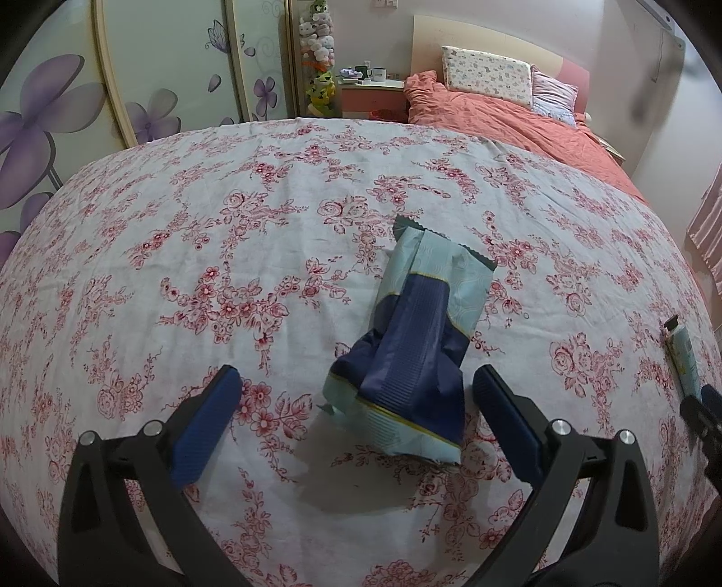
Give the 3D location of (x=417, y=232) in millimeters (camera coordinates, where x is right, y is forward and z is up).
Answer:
(29, 135, 32)

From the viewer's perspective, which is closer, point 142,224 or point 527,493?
point 527,493

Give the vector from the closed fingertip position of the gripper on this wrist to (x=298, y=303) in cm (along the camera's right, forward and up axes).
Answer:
(-3.0, 0.4, 3.1)

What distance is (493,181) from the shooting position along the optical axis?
20.9 centimetres

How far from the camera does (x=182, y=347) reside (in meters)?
0.12

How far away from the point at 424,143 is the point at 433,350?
0.24 meters

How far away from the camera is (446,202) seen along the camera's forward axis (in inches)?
7.30

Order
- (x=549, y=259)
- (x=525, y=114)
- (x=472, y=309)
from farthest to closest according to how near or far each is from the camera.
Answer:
(x=525, y=114) > (x=549, y=259) > (x=472, y=309)

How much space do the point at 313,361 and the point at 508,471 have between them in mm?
99

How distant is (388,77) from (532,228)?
6.905ft

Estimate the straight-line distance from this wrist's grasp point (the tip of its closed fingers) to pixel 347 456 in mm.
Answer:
45

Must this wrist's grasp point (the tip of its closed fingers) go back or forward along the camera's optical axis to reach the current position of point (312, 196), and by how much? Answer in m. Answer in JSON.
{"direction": "forward", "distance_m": 0.055}

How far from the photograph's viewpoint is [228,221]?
0.562 ft

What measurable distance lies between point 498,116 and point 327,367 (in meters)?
1.60

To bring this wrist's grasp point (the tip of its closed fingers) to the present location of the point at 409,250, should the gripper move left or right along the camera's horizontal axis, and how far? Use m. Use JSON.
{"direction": "right", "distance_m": 0.023}

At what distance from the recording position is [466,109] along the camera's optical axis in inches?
43.96

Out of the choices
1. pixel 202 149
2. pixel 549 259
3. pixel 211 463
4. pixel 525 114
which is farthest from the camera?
pixel 525 114

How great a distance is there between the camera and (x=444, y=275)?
0.11m

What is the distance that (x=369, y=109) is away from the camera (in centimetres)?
156.0

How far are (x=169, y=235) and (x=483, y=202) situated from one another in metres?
0.24

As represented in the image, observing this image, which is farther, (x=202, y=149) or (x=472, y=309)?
(x=202, y=149)

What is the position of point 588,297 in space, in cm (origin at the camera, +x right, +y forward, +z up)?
(15.3, 14.0, -0.1)

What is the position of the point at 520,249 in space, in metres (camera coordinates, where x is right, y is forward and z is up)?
(0.107, 0.161, 0.031)

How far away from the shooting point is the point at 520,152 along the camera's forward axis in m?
0.26

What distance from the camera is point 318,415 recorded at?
104 millimetres

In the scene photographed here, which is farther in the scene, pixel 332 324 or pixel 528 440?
pixel 332 324

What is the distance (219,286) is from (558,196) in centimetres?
29.8
